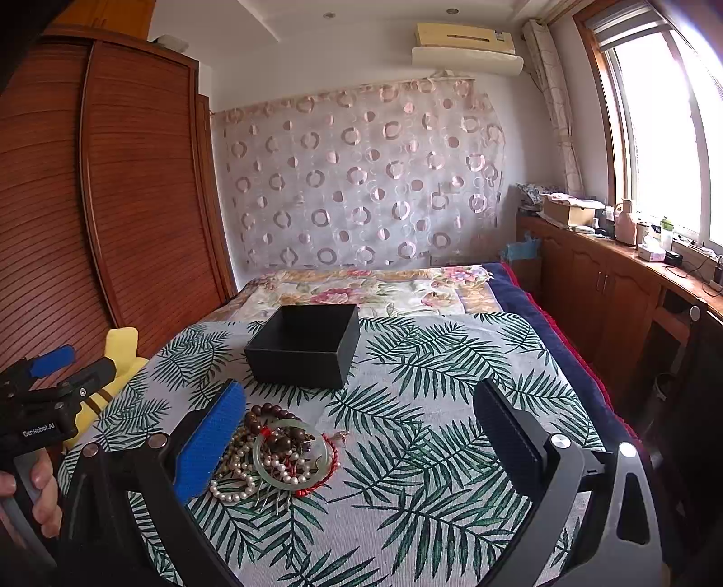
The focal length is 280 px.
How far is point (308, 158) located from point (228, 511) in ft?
7.304

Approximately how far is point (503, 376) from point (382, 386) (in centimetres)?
15.4

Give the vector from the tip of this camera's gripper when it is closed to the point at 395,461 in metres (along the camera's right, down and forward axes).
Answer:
(0.032, 0.111, 0.102)

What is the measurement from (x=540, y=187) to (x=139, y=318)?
262.2cm

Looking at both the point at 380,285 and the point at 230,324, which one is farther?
the point at 380,285

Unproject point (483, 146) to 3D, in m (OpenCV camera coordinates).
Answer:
(0.948, -1.223, 1.740)

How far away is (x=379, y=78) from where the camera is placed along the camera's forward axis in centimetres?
162.5

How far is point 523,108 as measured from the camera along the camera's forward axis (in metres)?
1.539

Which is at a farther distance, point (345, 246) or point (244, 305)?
point (345, 246)

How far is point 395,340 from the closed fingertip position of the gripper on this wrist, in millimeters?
296

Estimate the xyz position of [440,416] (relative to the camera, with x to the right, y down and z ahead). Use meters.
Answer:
(0.086, 0.120, 0.275)

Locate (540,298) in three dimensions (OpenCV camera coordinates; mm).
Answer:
(1270, -46, 1670)

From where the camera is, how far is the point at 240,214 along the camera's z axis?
7.122 feet

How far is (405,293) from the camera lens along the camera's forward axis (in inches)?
50.57

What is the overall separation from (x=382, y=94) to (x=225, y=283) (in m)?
1.767

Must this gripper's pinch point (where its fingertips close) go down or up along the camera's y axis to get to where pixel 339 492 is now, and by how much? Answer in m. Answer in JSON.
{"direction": "down", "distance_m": 0.130}

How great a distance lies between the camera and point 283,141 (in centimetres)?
188.7

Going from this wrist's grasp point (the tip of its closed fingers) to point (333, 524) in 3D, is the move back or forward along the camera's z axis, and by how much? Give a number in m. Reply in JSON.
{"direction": "forward", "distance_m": 0.046}

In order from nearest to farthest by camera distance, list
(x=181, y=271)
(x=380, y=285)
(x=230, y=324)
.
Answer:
(x=230, y=324)
(x=181, y=271)
(x=380, y=285)

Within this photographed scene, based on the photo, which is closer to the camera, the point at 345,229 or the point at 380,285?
the point at 380,285

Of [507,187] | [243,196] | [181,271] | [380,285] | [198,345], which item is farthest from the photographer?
[243,196]

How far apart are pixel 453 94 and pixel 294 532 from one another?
2.423 m

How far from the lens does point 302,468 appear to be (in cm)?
22.8

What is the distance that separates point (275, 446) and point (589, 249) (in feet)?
5.286

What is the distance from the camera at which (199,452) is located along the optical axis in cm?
6.9

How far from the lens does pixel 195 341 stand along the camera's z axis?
478 mm

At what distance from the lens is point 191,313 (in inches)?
45.58
